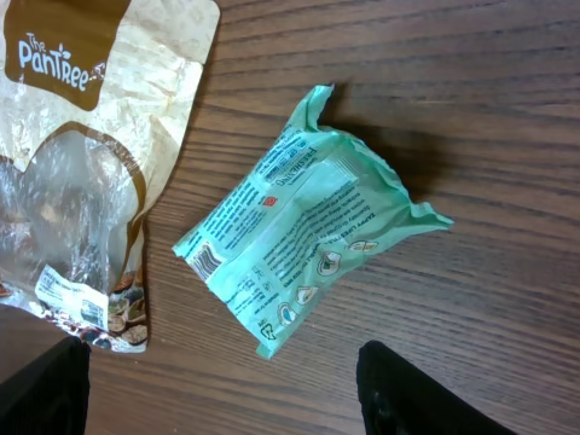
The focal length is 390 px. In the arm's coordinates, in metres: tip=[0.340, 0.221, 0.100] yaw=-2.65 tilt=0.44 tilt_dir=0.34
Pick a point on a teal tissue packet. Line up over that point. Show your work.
Teal tissue packet: at (318, 210)
Spot straight below the gripper: (309, 245)
Error right in the image: about 0.002 m
Error up in the image: about 0.014 m
Image right, in the arm's axes = (cos(yaw), sin(yaw)) = (cos(-2.65), sin(-2.65)) = (-0.882, -0.472)
Image up, in the arm's axes = (-sin(yaw), cos(yaw)) = (0.472, -0.882)
Move = error right * image right + error up * image up = 0.002 * (-0.882, -0.472) + 0.014 * (0.472, -0.882) = (0.005, -0.013) m
New position = tip + move = (0.340, 0.221) + (0.005, -0.013) = (0.345, 0.208) m
Distance to move = sqrt(0.005^2 + (-0.013)^2) = 0.014 m
Lined up to begin with (within 0.02 m)? 0.014 < 0.02, so yes
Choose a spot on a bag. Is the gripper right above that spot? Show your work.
Bag: at (90, 64)
Spot straight below the gripper: (309, 245)
Error right in the image: about -0.116 m
Error up in the image: about 0.068 m
Image right, in the arm's axes = (cos(yaw), sin(yaw)) = (cos(-2.65), sin(-2.65)) = (-0.882, -0.472)
Image up, in the arm's axes = (-sin(yaw), cos(yaw)) = (0.472, -0.882)
Move = error right * image right + error up * image up = -0.116 * (-0.882, -0.472) + 0.068 * (0.472, -0.882) = (0.134, -0.005) m
New position = tip + move = (0.340, 0.221) + (0.134, -0.005) = (0.474, 0.216) m
Distance to move = sqrt(0.134^2 + (-0.005)^2) = 0.134 m
Lined up (within 0.02 m)? 0.134 >= 0.02, so no
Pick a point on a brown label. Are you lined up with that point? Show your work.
Brown label: at (58, 30)
Spot straight below the gripper: (309, 245)
Error right in the image: about -0.135 m
Error up in the image: about 0.083 m
Image right, in the arm's axes = (cos(yaw), sin(yaw)) = (cos(-2.65), sin(-2.65)) = (-0.882, -0.472)
Image up, in the arm's axes = (-sin(yaw), cos(yaw)) = (0.472, -0.882)
Move = error right * image right + error up * image up = -0.135 * (-0.882, -0.472) + 0.083 * (0.472, -0.882) = (0.158, -0.009) m
New position = tip + move = (0.340, 0.221) + (0.158, -0.009) = (0.498, 0.212) m
Distance to move = sqrt(0.158^2 + (-0.009)^2) = 0.158 m
Lined up (within 0.02 m)? 0.158 >= 0.02, so no
